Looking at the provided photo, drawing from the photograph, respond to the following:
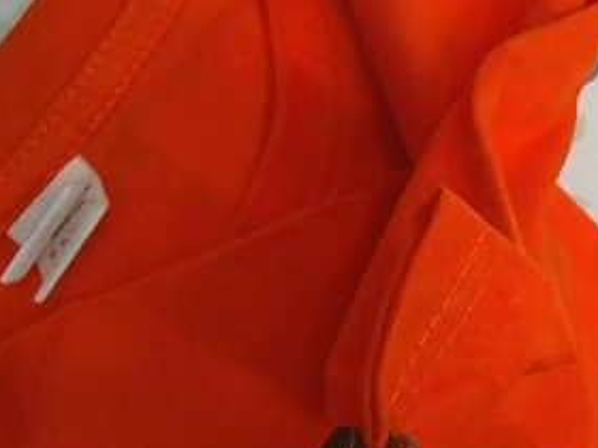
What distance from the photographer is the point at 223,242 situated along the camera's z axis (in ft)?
0.737

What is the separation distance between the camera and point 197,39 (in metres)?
0.223

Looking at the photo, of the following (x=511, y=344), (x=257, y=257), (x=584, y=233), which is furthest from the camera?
(x=584, y=233)

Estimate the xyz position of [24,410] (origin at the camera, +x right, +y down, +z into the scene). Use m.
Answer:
(-0.064, 0.044, 0.201)

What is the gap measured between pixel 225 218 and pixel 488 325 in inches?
2.95

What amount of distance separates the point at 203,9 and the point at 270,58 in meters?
0.021

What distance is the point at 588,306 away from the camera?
26.1 cm

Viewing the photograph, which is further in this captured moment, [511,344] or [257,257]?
[257,257]

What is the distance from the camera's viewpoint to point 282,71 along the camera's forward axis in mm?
230

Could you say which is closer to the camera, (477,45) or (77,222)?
(77,222)

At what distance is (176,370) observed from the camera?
0.706 ft

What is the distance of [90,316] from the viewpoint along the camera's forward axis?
0.210m

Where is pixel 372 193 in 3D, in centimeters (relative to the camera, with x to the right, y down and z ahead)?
(2.1, -0.8, 23.2)

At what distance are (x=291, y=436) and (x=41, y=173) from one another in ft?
0.293

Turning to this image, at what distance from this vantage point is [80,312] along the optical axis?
210mm

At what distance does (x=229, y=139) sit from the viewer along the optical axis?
0.226 meters

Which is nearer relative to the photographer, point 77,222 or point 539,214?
point 77,222

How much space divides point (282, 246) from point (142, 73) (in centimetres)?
5.5

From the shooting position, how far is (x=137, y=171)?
216 mm

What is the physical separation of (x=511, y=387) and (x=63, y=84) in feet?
0.436

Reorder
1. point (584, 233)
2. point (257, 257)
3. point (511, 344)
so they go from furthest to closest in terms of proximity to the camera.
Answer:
point (584, 233), point (257, 257), point (511, 344)

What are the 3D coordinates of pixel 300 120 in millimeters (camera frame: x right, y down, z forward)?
(1, -28, 232)

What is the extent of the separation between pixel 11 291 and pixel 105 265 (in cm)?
2.2
